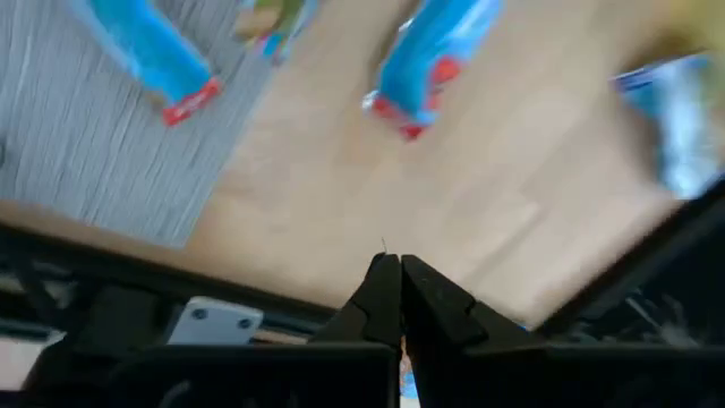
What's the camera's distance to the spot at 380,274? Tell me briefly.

Depth: 8.9 cm.

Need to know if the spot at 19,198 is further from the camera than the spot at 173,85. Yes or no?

Yes.

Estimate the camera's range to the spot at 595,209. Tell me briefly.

Roughly 29.0 cm.

